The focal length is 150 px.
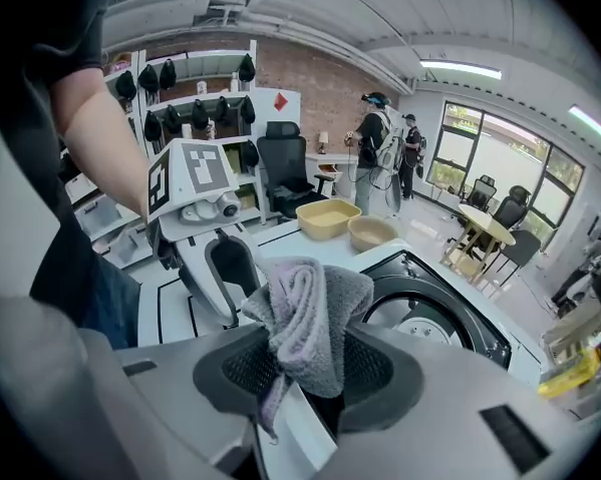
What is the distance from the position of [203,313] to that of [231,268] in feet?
0.364

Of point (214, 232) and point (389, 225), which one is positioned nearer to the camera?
point (214, 232)

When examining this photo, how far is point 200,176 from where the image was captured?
127 millimetres

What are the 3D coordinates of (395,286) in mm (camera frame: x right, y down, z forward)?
(121, 59, 168)

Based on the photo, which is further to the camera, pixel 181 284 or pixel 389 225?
pixel 389 225

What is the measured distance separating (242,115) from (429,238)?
2823 millimetres

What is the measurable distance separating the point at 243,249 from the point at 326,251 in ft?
0.677

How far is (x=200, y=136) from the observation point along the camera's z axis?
47.77 inches

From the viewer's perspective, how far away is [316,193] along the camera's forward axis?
1641mm

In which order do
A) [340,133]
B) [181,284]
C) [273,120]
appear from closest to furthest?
[181,284], [273,120], [340,133]

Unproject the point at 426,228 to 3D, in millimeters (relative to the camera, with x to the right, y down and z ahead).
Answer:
(2087, -200, 2053)

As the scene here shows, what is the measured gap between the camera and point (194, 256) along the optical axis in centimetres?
13.0

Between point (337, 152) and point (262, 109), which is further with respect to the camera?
point (337, 152)

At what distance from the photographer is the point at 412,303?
15.4cm

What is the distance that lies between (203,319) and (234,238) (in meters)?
0.159

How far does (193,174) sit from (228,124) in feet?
5.168

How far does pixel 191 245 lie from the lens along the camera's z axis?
0.134m

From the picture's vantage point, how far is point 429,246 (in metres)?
1.690

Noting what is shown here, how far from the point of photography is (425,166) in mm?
3076

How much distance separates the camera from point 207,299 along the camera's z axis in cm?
12.5

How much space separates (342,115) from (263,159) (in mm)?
2247

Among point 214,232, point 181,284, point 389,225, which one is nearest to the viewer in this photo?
point 214,232

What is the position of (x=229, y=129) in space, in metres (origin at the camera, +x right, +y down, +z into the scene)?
(-0.924, -1.419, 1.624)
